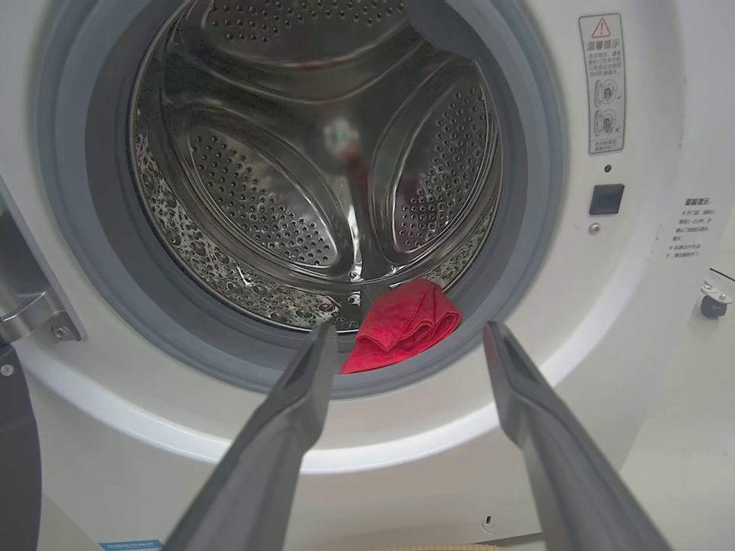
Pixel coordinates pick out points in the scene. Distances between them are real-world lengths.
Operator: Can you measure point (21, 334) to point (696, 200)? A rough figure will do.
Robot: 17 inches
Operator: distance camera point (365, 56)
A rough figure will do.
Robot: 19 inches
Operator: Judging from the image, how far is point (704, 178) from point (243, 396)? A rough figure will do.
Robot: 15 inches
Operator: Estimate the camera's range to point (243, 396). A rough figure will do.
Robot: 12 inches
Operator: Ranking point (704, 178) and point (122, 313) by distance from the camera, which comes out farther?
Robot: point (122, 313)
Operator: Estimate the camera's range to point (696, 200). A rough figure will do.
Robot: 9 inches
